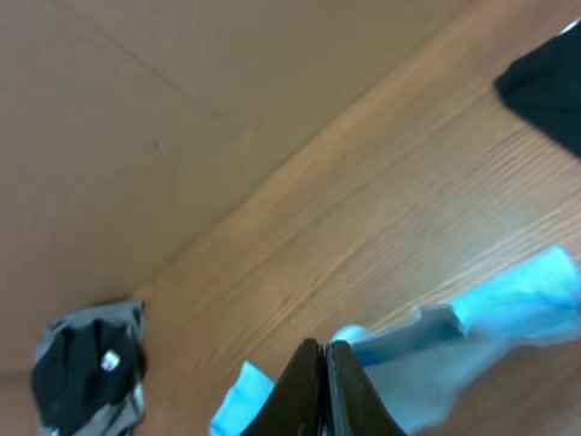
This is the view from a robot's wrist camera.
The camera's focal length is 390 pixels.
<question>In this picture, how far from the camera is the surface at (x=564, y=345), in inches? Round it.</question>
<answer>About 16 inches.</answer>
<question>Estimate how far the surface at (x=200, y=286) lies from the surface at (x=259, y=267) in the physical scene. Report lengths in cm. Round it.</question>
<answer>approx 16 centimeters</answer>
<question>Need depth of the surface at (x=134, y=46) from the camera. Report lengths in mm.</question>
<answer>I'd estimate 533 millimeters.</answer>
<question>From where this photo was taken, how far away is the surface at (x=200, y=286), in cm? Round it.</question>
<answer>82 centimeters from the camera.</answer>
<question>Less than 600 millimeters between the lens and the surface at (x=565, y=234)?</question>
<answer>yep</answer>
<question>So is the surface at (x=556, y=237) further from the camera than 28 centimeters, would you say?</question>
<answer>yep</answer>
